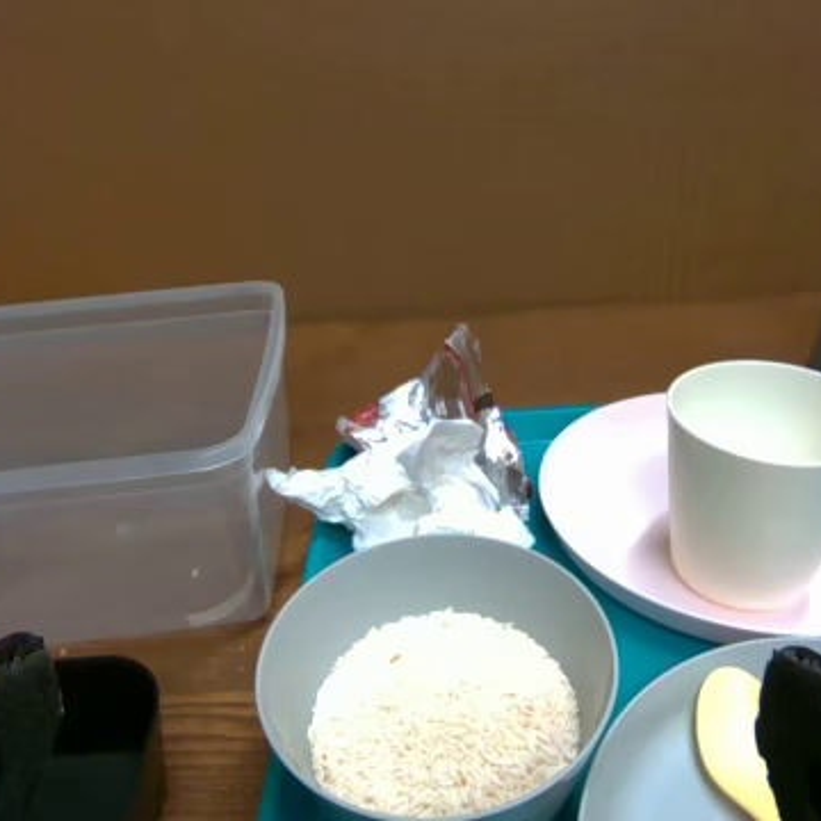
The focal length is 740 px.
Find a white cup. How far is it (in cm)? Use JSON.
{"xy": [776, 432], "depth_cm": 31.5}
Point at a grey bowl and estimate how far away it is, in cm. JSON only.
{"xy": [425, 573], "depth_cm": 30.2}
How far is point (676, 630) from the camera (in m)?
0.30
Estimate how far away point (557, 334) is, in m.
0.57
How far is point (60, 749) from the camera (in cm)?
27.5
